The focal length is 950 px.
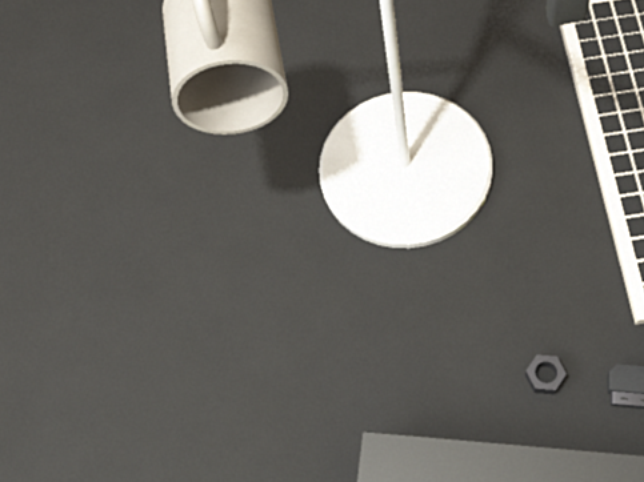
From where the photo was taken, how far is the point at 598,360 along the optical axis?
0.703 meters

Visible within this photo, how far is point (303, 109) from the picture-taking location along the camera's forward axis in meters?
0.828

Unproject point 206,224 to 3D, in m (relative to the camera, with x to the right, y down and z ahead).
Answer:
(-0.095, -0.014, 0.795)

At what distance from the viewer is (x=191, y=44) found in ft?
1.875

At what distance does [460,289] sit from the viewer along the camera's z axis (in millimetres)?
741

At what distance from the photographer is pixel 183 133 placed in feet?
2.735

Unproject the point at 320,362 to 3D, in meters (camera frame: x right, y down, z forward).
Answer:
(-0.001, 0.094, 0.732)

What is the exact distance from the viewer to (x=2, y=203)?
2.719ft

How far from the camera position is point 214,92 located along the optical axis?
24.80 inches

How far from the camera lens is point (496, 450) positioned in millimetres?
636
